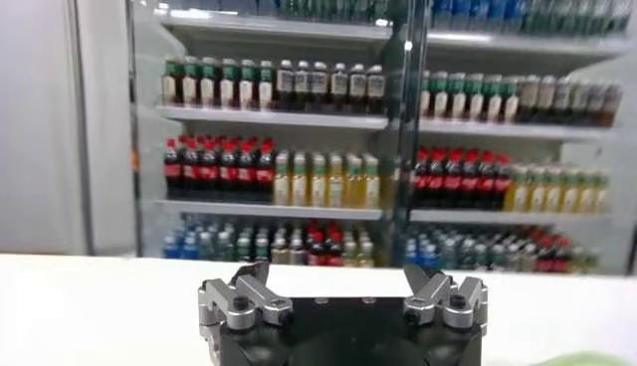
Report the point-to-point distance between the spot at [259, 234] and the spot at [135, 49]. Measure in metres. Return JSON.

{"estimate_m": 0.82}

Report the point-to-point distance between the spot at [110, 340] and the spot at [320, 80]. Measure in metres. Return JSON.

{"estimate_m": 1.08}

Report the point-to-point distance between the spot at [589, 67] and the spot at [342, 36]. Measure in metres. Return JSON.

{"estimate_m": 1.18}

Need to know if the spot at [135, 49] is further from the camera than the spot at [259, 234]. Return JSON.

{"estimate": false}

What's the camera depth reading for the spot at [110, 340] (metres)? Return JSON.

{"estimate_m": 0.37}

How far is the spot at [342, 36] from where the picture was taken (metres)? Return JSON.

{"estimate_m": 1.22}

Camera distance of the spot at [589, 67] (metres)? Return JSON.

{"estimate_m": 1.49}

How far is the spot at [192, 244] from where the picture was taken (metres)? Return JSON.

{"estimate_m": 1.30}

